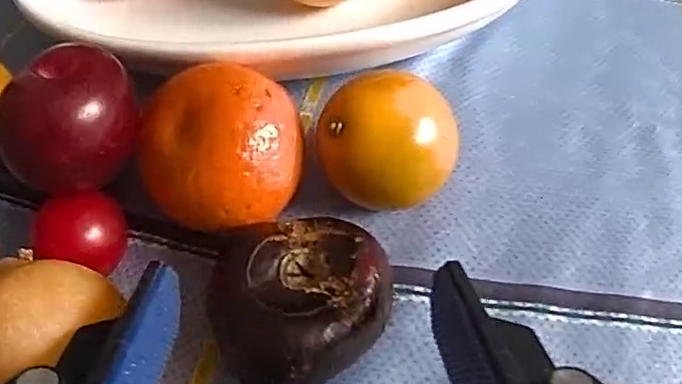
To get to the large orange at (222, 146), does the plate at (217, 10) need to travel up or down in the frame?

down

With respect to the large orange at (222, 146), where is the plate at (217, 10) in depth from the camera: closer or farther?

farther

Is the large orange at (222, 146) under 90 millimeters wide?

yep

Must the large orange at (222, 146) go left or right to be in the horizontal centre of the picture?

right

